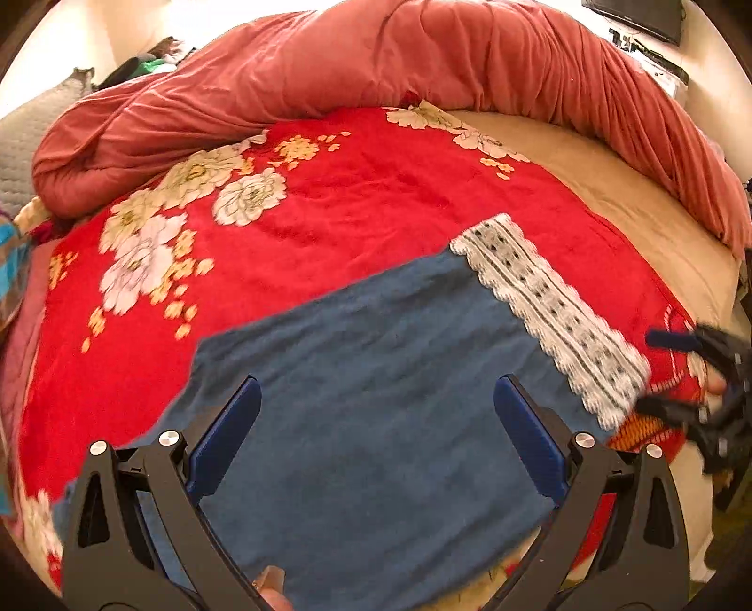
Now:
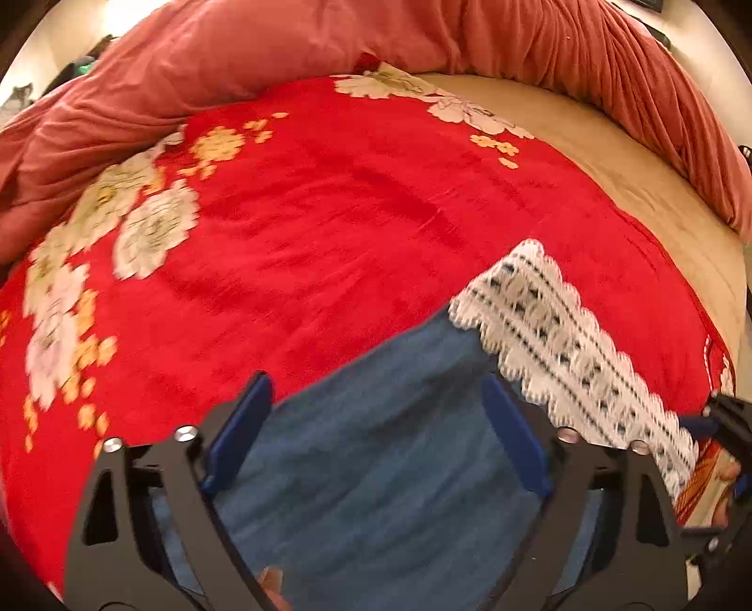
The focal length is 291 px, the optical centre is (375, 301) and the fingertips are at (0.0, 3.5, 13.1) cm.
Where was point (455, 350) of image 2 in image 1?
[452, 264]
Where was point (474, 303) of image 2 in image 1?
[463, 242]
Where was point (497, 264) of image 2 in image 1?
[480, 223]
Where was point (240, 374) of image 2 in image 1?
[318, 277]
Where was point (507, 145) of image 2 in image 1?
[506, 165]
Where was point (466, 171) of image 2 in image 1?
[472, 179]
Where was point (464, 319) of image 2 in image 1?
[458, 249]
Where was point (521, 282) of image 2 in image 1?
[493, 233]
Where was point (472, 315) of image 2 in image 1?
[462, 247]
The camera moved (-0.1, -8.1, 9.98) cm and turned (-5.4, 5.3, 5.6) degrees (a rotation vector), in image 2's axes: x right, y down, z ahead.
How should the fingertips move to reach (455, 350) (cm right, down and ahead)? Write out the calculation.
Match in image 1: (452, 264)
Lens distortion: small
Corrected for the turn = (452, 264) rotated by (5.4, -5.3, -5.6) degrees = (420, 231)
Shift in y = 231 - 350 = -119 px
Pixels from centre = 231 - 301 = -70 px
Depth = (focal length × move down - pixels from centre × move ahead) / shift = (291 × (-8.1) - (-70) × 9.98) / (-119) = (-2357.1 - (-698.6)) / (-119) = -1658.5 / (-119) = 13.9 cm
Right of the camera ≈ 4.0 cm
Down from the camera ≈ 2.4 cm
Offset = (right, down, depth) - fingertips = (4.0, 2.4, 13.9) - (0.0, 3.5, 13.1) = (4.0, -1.1, 0.8) cm
Is that point where the fingertips would close? maybe
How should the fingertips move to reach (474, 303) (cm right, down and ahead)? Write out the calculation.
Match in image 1: (463, 242)
Lens distortion: small
Corrected for the turn = (463, 242) rotated by (5.4, -5.3, -5.6) degrees = (429, 207)
Shift in y = 207 - 303 = -96 px
Pixels from centre = 207 - 301 = -94 px
Depth = (focal length × move down - pixels from centre × move ahead) / shift = (291 × (-8.1) - (-94) × 9.98) / (-96) = (-2357.1 - (-938.12)) / (-96) = -1418.98 / (-96) = 14.8 cm
Right of the camera ≈ 5.3 cm
Down from the camera ≈ 0.1 cm
Offset = (right, down, depth) - fingertips = (5.3, 0.1, 14.8) - (0.0, 3.5, 13.1) = (5.3, -3.4, 1.7) cm
Is that point where the fingertips would close? no
